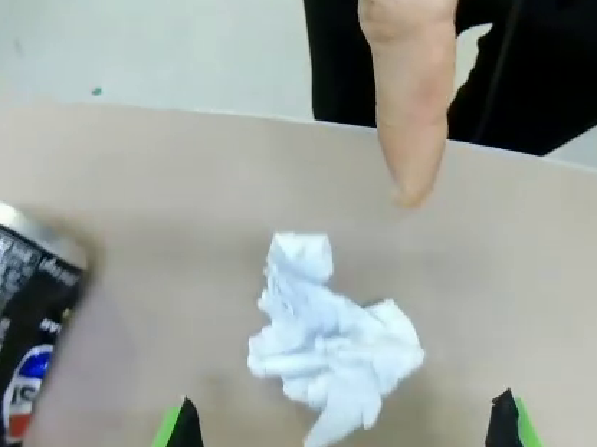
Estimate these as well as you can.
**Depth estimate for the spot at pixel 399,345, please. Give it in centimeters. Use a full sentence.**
Along the camera's viewing axis, the spot at pixel 399,345 is 16.6 centimeters out.

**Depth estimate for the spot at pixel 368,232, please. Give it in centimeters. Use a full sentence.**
Along the camera's viewing axis, the spot at pixel 368,232 is 20.1 centimeters out.

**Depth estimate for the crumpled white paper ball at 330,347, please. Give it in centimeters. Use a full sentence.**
Along the camera's viewing axis, the crumpled white paper ball at 330,347 is 16.8 centimeters out.

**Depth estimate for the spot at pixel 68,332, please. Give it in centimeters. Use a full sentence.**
Along the camera's viewing axis, the spot at pixel 68,332 is 19.2 centimeters out.

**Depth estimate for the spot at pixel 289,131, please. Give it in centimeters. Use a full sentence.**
Along the camera's viewing axis, the spot at pixel 289,131 is 21.0 centimeters out.

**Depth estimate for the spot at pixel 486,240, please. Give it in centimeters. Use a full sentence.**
Along the camera's viewing axis, the spot at pixel 486,240 is 20.0 centimeters out.

